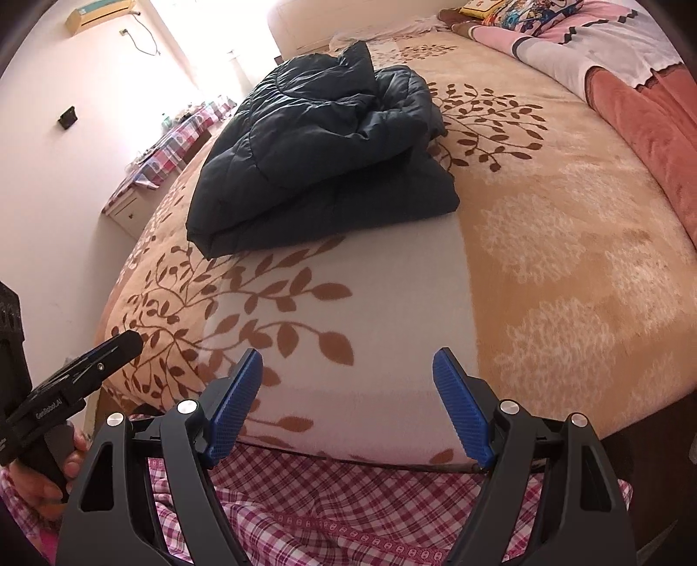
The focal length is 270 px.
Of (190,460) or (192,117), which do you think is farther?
(192,117)

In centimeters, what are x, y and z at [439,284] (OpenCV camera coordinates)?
(7.3, -0.2, 20.6)

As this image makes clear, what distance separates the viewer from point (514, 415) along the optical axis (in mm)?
65

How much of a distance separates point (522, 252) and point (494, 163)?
131mm

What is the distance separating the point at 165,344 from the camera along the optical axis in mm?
278

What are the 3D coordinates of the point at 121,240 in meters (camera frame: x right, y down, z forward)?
(-1.534, -0.315, 1.337)

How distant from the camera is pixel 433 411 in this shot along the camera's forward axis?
0.166 metres

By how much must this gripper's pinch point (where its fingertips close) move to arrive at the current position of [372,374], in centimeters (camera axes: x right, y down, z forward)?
(1.7, 2.7, 5.9)

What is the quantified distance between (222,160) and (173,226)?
31.4 centimetres

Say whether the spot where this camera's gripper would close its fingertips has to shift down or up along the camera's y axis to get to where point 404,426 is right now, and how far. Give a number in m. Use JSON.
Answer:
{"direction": "down", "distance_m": 0.062}

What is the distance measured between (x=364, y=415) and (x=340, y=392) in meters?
0.026

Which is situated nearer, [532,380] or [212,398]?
[212,398]

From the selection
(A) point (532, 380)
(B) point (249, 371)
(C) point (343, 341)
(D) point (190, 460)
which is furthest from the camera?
(C) point (343, 341)

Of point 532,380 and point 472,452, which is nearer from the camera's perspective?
point 472,452

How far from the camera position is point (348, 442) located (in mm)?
188

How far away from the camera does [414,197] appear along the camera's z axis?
0.226 metres

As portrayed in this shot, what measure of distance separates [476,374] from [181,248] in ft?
1.465

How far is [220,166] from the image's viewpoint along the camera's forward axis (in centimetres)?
23.4

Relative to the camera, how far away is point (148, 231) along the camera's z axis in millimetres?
541

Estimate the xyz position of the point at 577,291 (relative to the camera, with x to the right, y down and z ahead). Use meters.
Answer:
(0.184, 0.004, 0.158)

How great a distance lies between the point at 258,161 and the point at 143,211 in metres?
1.586

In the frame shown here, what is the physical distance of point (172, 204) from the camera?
1.765 feet

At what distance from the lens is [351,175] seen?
0.232m

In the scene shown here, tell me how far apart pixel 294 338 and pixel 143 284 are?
1.200 ft

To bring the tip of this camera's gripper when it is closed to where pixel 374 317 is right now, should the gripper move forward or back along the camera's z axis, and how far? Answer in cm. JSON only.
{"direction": "forward", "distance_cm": 8.0}

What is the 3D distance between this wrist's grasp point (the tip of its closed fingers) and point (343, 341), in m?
0.078

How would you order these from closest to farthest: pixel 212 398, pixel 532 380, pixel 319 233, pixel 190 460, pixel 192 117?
pixel 190 460 → pixel 212 398 → pixel 532 380 → pixel 319 233 → pixel 192 117
